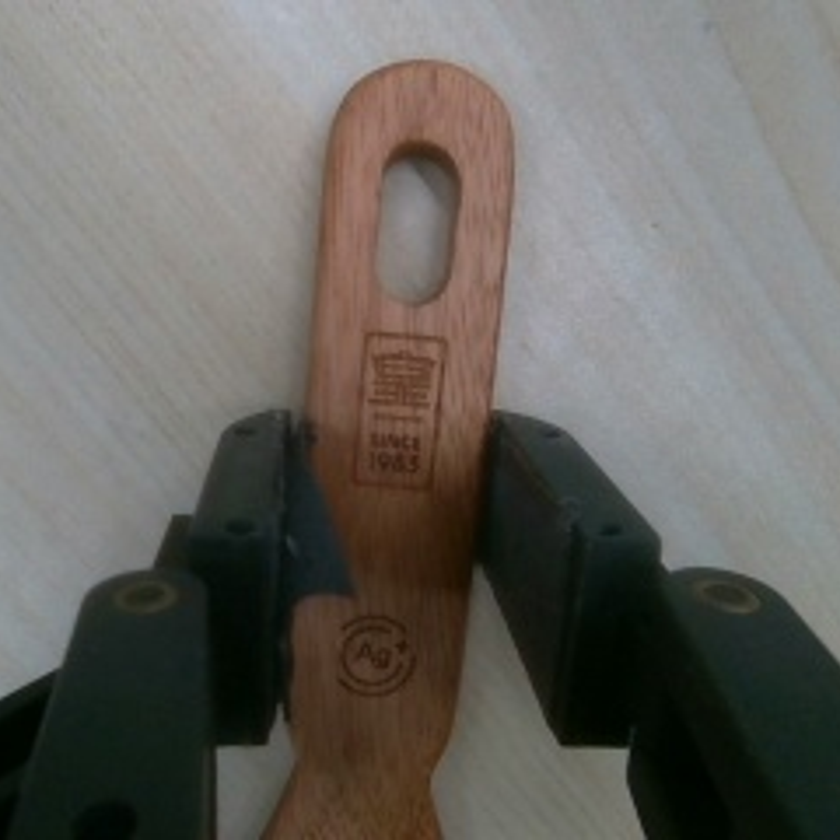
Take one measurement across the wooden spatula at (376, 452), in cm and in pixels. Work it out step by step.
Real span ~ 1.9 cm
Edge pixels: (312, 447), (479, 461)
Apparent span = sqrt((479 - 312)**2 + (461 - 447)**2) = 168 px
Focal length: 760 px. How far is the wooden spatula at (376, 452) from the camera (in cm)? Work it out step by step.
Distance from the camera = focal length * real span / apparent span = 760 * 1.9 / 168 = 8.6 cm
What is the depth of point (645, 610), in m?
0.067
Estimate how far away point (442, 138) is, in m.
0.098
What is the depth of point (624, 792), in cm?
11.8
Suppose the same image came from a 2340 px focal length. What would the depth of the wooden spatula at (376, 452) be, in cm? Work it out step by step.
Distance from the camera = focal length * real span / apparent span = 2340 * 1.9 / 168 = 26.5 cm
